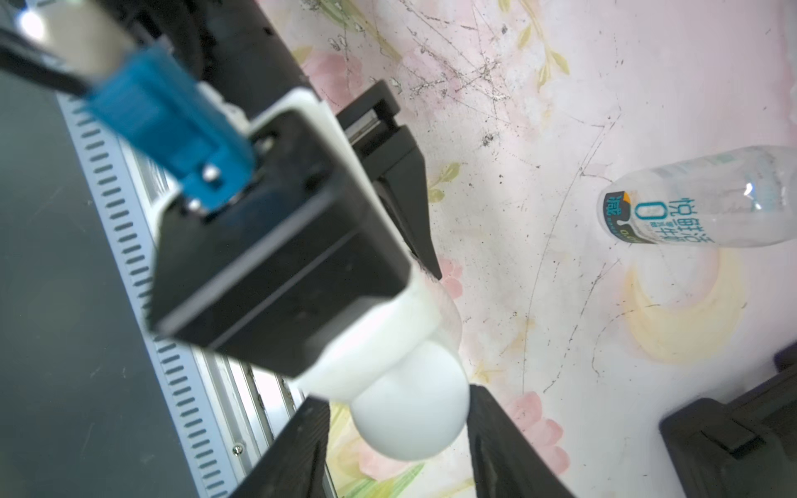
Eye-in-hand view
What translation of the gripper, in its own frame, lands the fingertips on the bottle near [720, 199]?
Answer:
Right 23.6 centimetres; up 2.4 centimetres; forward 13.4 centimetres
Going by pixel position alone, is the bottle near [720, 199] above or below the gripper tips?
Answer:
Above
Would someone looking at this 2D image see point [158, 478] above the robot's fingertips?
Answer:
No
